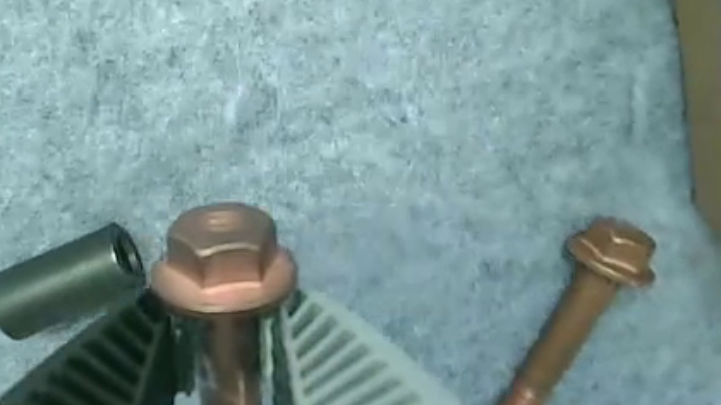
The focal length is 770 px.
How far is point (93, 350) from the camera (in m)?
0.107
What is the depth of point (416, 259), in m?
0.191
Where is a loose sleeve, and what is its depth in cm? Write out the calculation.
Pixel: (64, 280)
Endpoints: (50, 249), (80, 318)
Apparent size = sqrt((80 - 50)**2 + (318 - 249)**2) = 75 px
Real size ~ 1.8 cm
Distance from the camera = focal length * real size / apparent size = 770 * 1.8 / 75 = 18.5 cm
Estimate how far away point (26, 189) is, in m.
0.188
